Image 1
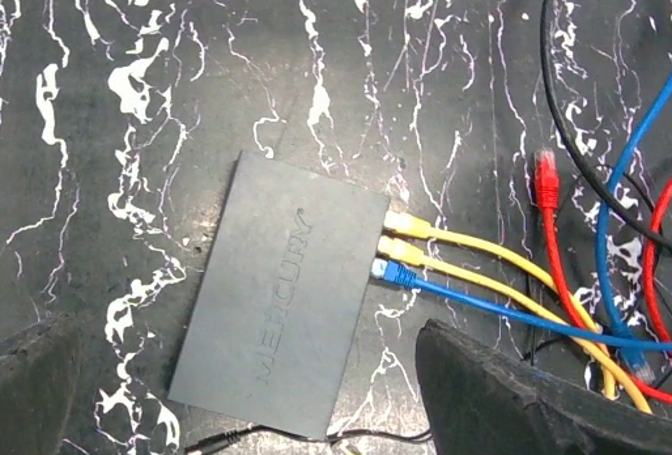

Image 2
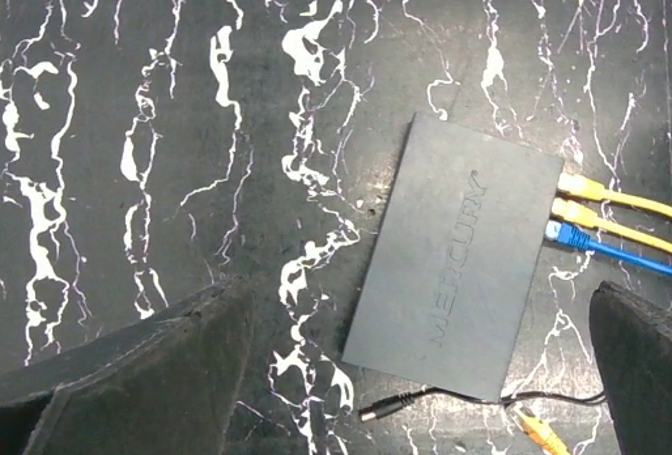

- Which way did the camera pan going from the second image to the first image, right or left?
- right
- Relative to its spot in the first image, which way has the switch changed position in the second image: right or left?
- right
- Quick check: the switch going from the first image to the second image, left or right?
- right
